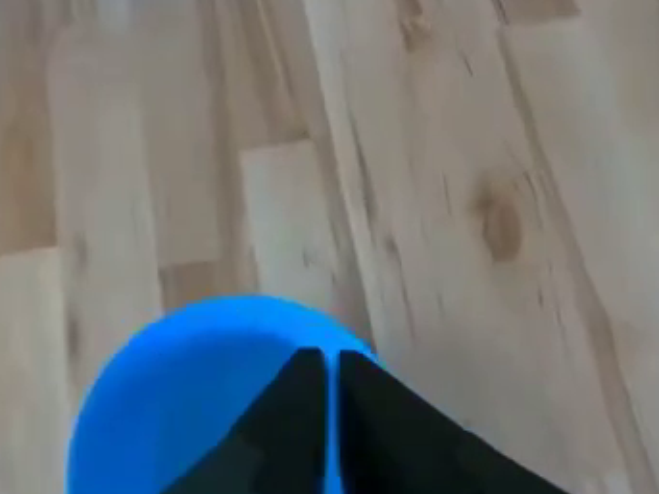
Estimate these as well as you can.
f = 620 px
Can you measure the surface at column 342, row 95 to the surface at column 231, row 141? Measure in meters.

0.058 m

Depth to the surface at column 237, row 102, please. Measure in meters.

0.301 m

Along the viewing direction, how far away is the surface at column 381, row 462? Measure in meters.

0.076 m

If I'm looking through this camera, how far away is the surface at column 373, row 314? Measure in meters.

0.269 m

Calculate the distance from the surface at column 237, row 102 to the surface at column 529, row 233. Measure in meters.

0.148 m

